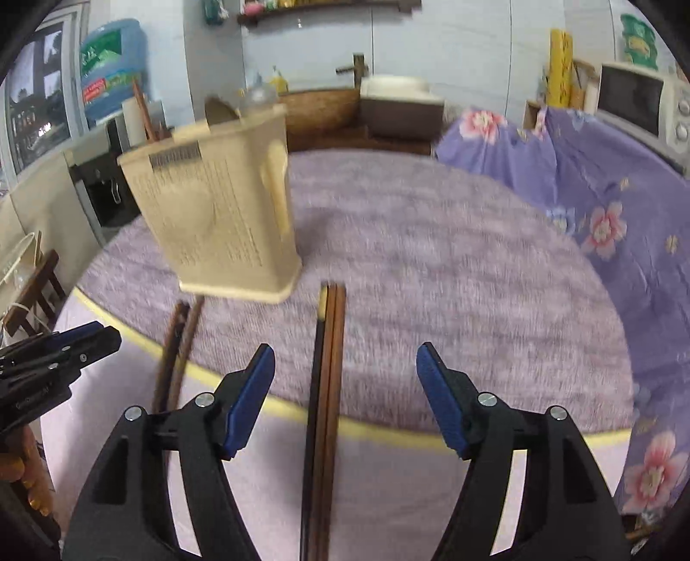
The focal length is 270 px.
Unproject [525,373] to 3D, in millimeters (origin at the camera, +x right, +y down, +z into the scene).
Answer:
(141, 75, 164)

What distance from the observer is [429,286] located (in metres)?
0.243

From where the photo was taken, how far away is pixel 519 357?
175 mm

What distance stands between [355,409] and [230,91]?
1241 millimetres

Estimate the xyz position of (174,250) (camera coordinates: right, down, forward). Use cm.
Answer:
(-16.1, -2.7, 21.2)

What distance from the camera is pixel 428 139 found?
25.05 inches

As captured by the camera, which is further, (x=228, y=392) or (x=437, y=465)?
(x=437, y=465)

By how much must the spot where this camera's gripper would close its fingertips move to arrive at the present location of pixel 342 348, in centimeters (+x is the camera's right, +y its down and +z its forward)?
(-0.3, 1.7, 6.8)

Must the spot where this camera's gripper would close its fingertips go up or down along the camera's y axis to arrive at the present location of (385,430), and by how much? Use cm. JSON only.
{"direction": "down", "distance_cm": 6.2}

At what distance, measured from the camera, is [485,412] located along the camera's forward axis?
0.066 metres

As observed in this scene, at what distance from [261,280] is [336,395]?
0.381ft

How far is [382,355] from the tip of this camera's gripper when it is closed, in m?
0.073

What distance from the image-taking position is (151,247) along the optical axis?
0.320m

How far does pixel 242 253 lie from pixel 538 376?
0.260m

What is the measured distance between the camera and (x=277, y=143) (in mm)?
170

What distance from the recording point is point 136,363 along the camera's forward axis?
0.183 metres

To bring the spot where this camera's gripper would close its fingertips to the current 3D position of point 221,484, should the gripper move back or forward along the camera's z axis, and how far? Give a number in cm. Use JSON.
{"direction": "back", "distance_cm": 8.7}

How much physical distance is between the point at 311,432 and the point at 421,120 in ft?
2.312

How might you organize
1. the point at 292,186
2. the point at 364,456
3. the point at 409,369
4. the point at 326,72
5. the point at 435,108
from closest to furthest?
1. the point at 364,456
2. the point at 409,369
3. the point at 292,186
4. the point at 435,108
5. the point at 326,72

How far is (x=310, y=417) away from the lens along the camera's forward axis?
0.158 meters

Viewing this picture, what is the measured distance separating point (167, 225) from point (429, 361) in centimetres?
22.3

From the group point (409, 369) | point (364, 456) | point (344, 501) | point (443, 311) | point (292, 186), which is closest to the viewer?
point (344, 501)

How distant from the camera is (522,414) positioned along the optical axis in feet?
0.217

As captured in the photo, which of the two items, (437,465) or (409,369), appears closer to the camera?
(437,465)

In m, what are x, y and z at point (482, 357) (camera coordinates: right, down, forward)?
(0.108, 0.062, 0.183)

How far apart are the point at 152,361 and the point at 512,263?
38.4 cm
